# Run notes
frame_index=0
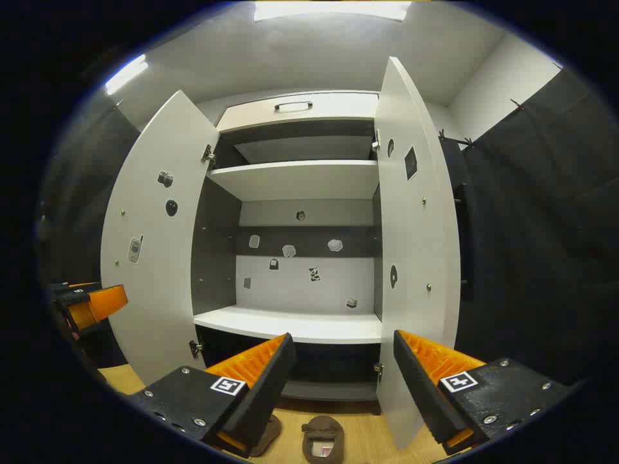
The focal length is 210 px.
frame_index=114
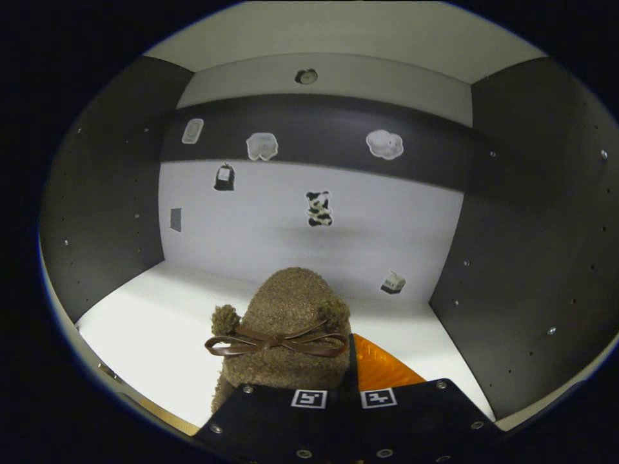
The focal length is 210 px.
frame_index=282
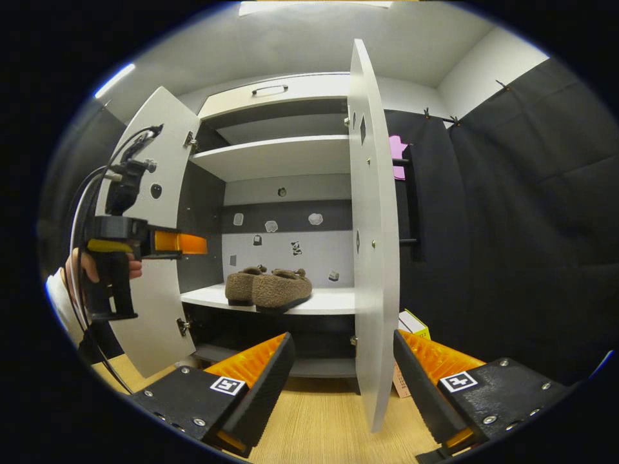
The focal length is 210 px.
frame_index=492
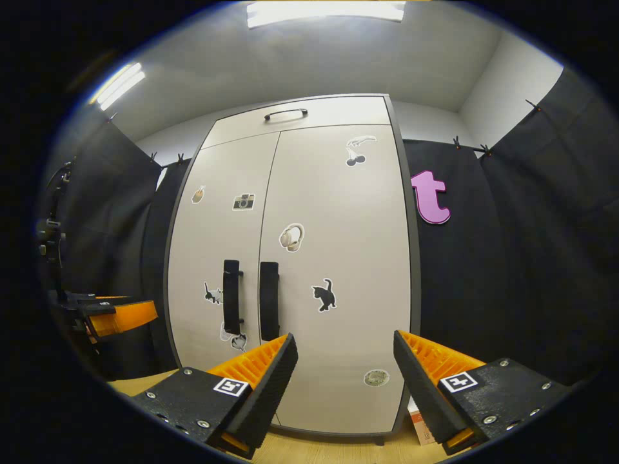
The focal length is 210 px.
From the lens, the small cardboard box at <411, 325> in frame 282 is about 474 millimeters away.
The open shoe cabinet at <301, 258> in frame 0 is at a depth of 733 millimeters.
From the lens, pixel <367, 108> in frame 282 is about 196 millimeters away.
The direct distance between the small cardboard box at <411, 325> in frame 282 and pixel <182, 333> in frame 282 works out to 660 millimeters.
